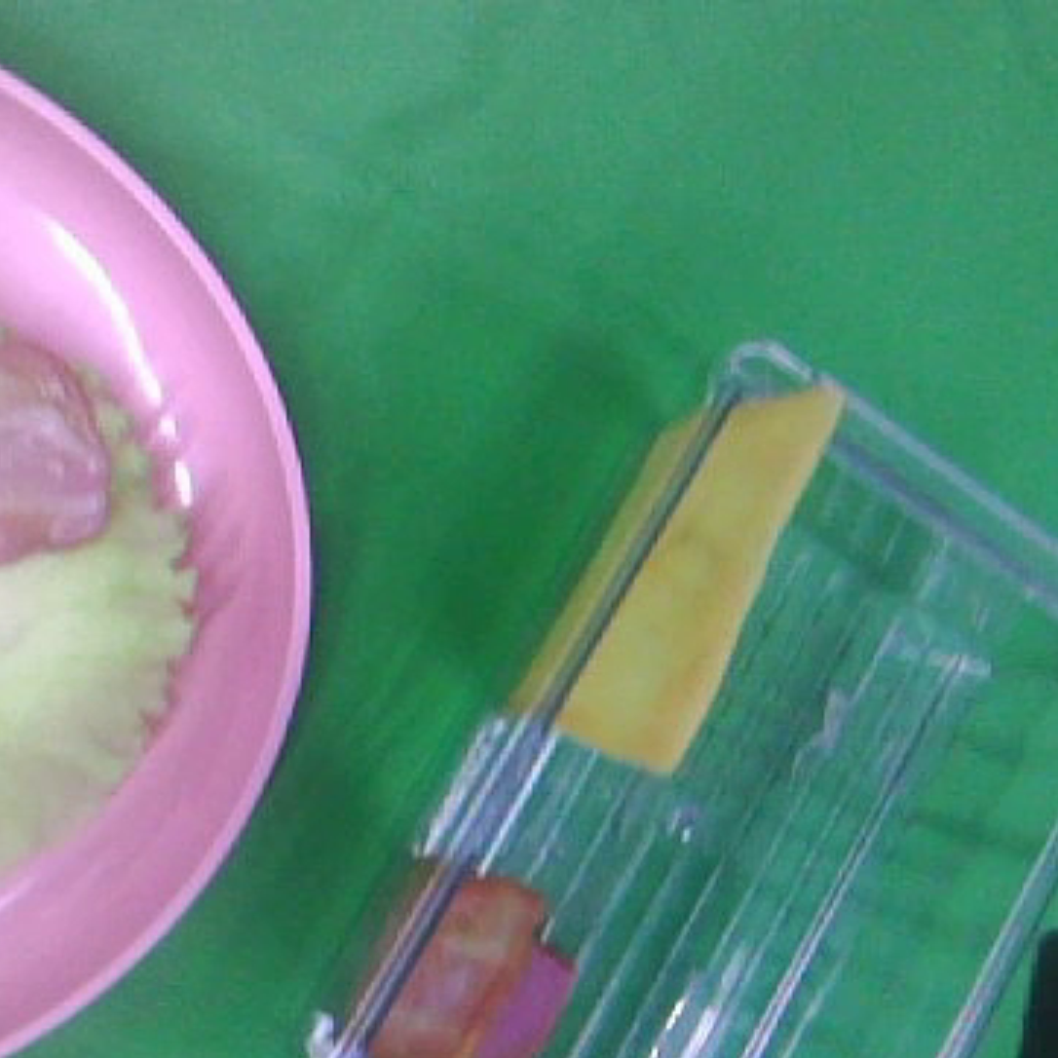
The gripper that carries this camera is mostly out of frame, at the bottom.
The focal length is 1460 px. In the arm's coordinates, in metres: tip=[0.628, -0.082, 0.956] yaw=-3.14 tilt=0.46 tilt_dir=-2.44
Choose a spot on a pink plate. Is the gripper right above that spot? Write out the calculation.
Pink plate: at (7, 217)
Where the gripper would land: (140, 738)
Gap right in the image ≈ -0.023 m
Gap up in the image ≈ 0.101 m
Image right, in the arm's axes = (cos(yaw), sin(yaw)) = (cos(-3.14), sin(-3.14)) = (-1.000, -0.002)
Image up, in the arm's axes = (-sin(yaw), cos(yaw)) = (0.002, -1.000)
Move = gap right · image right + gap up · image up = -0.023 · (-1.000, -0.002) + 0.101 · (0.002, -1.000) = (0.023, -0.101) m
Target = tip + move = (0.628, -0.082) + (0.023, -0.101) = (0.651, -0.183) m
Length of the move = √(0.023² + (-0.101)²) = 0.104 m
Lined up (within 0.02 m)? 0.104 ≥ 0.02, so no
